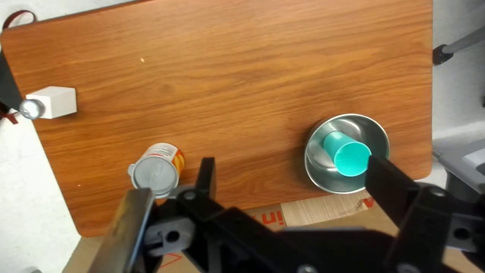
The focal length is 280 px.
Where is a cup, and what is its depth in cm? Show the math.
Location: (349, 152)
Opposite edges: (337, 170), (353, 138)
Size in the image = √((353 - 337)² + (170 - 138)²) = 36 px
Actual size ≈ 4.9 cm
Depth = focal length · actual size / size in the image = 280 · 4.9 / 36 = 38.1 cm
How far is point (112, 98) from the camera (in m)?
0.421
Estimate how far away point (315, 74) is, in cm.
41.3
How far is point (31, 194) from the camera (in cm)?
135.7
